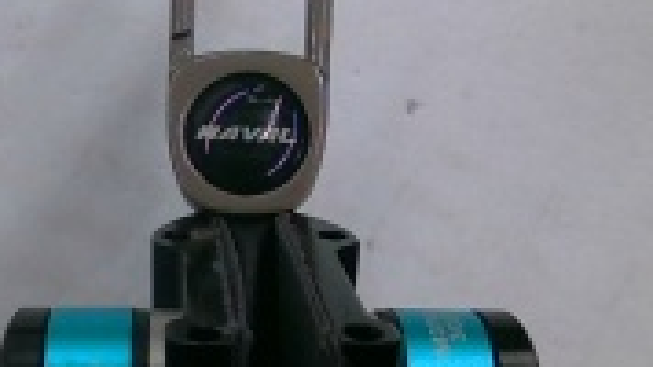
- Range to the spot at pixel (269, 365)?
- 0.09 metres
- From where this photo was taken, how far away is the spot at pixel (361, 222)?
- 0.15 metres
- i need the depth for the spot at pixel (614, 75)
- 0.17 metres
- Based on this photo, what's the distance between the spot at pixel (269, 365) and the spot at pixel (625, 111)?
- 0.11 metres
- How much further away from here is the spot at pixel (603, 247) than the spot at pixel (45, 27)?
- 0.04 metres
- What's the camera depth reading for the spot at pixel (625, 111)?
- 0.17 metres
